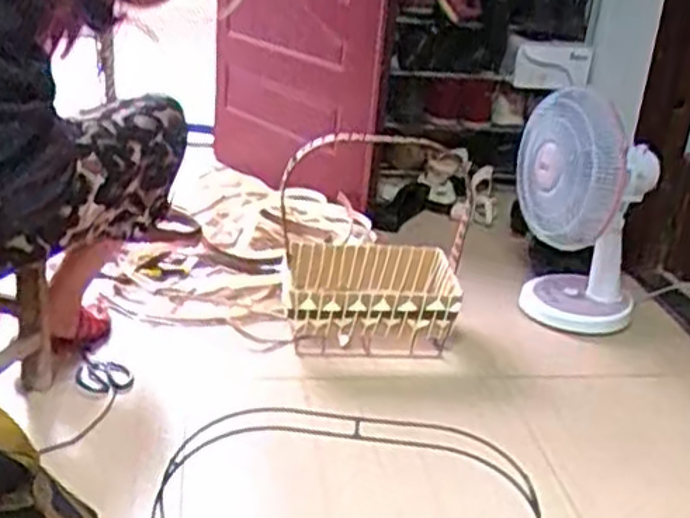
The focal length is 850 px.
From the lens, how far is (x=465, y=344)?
1778 millimetres

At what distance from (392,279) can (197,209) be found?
2.354ft

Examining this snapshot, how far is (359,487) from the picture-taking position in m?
1.431

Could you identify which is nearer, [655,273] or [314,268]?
[314,268]

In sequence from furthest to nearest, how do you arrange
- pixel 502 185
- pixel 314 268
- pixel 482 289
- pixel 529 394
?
pixel 502 185 → pixel 482 289 → pixel 314 268 → pixel 529 394

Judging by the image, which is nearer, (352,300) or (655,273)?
(352,300)

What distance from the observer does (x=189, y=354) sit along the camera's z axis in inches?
68.08

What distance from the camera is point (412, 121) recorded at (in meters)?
2.506

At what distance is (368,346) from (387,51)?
1006mm

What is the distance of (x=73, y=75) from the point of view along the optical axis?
1500mm

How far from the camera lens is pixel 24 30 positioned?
1136 mm

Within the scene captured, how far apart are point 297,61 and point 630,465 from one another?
126.5 cm

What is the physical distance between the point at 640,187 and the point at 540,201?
203 mm

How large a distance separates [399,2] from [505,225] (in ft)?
2.264

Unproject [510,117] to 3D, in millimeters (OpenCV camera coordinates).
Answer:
(442, -376, 2276)

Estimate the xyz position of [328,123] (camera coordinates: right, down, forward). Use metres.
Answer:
(-0.043, -0.347, 2.184)

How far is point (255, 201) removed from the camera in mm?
2196

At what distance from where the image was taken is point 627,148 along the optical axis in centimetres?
161.8

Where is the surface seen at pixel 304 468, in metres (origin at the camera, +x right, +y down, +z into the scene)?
(-0.070, 0.356, 1.457)

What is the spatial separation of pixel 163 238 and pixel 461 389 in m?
0.781

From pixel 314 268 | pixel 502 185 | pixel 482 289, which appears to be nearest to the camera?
pixel 314 268

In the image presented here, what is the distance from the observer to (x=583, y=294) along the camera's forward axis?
6.217 feet

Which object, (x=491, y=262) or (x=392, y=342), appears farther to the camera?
(x=491, y=262)
